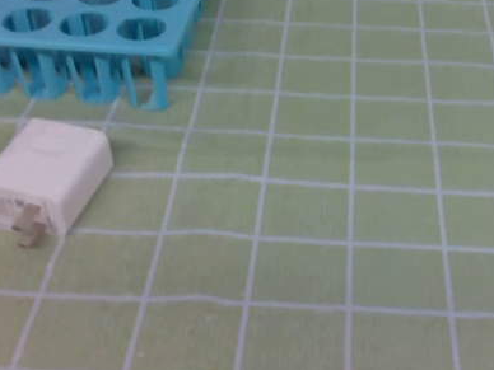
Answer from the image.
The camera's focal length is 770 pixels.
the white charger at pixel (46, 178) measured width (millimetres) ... 49
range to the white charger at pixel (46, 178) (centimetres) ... 37.2
